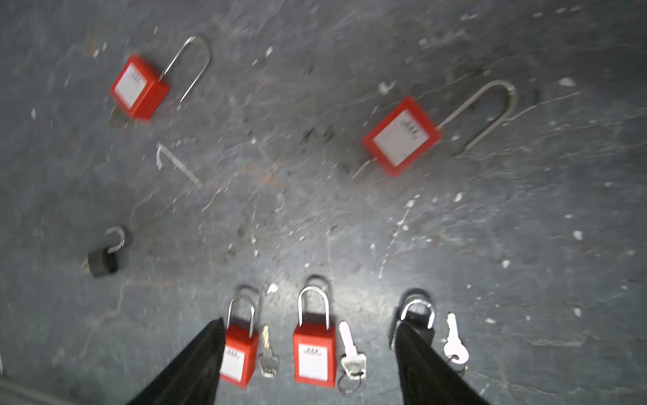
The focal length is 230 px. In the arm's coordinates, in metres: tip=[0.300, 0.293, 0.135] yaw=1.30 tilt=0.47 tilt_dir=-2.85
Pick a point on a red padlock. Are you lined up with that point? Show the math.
Red padlock: pixel (315, 338)
Going straight down, the gripper lands at: (341, 248)
Offset right in the picture: about -0.021 m
Offset up in the picture: about -0.073 m
Picture right, in the arm's axes = (cos(yaw), sin(yaw)) = (cos(1.30), sin(1.30)) = (0.267, 0.964)
Picture up, in the arm's axes = (-sin(yaw), cos(yaw)) = (-0.964, 0.267)
Move = offset right * picture right + offset up * picture up = -0.021 * (0.267, 0.964) + (-0.073) * (-0.964, 0.267) = (0.065, -0.040) m
Target = tip + move = (0.300, 0.293) + (0.065, -0.040) = (0.365, 0.253) m
Length of the move = sqrt(0.065^2 + (-0.040)^2) = 0.076 m
Lined up (within 0.02 m)? 0.076 >= 0.02, so no
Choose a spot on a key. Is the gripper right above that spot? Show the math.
Key: pixel (268, 360)
Going straight down, the gripper lands at: (341, 248)
Offset right in the picture: about -0.078 m
Offset up in the picture: about -0.119 m
Picture right, in the arm's axes = (cos(yaw), sin(yaw)) = (cos(1.30), sin(1.30)) = (0.267, 0.964)
Picture up, in the arm's axes = (-sin(yaw), cos(yaw)) = (-0.964, 0.267)
Move = offset right * picture right + offset up * picture up = -0.078 * (0.267, 0.964) + (-0.119) * (-0.964, 0.267) = (0.094, -0.107) m
Target = tip + move = (0.300, 0.293) + (0.094, -0.107) = (0.394, 0.186) m
Length of the move = sqrt(0.094^2 + (-0.107)^2) = 0.142 m
Lined up (within 0.02 m)? 0.142 >= 0.02, so no
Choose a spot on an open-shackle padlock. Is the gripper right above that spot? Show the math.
Open-shackle padlock: pixel (99, 263)
Going straight down, the gripper lands at: (341, 248)
Offset right in the picture: about -0.291 m
Offset up in the picture: about -0.032 m
Picture right, in the arm's axes = (cos(yaw), sin(yaw)) = (cos(1.30), sin(1.30)) = (0.267, 0.964)
Picture up, in the arm's axes = (-sin(yaw), cos(yaw)) = (-0.964, 0.267)
Move = offset right * picture right + offset up * picture up = -0.291 * (0.267, 0.964) + (-0.032) * (-0.964, 0.267) = (-0.047, -0.289) m
Target = tip + move = (0.300, 0.293) + (-0.047, -0.289) = (0.253, 0.004) m
Length of the move = sqrt((-0.047)^2 + (-0.289)^2) = 0.293 m
Lined up (within 0.02 m)? 0.293 >= 0.02, so no
